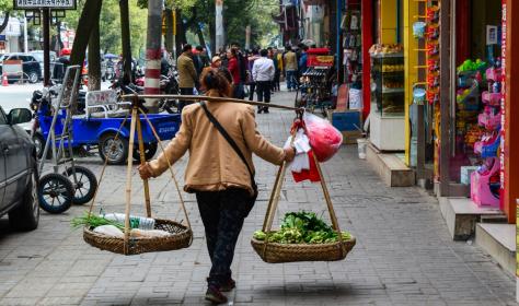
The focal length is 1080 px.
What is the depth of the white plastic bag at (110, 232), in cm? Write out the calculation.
Edge pixels: (93, 228), (124, 235)
Real size ≈ 22.4 cm
Size in the image = √((124 - 93)² + (235 - 228)²) = 32 px
Depth = focal length · real size / size in the image = 1080 · 22.4 / 32 = 756.0 cm
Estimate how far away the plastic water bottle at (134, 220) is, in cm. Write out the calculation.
Edge pixels: (99, 215), (155, 224)
Real size ≈ 41.3 cm
Size in the image = √((155 - 99)² + (224 - 215)²) = 57 px
Depth = focal length · real size / size in the image = 1080 · 41.3 / 57 = 782.5 cm
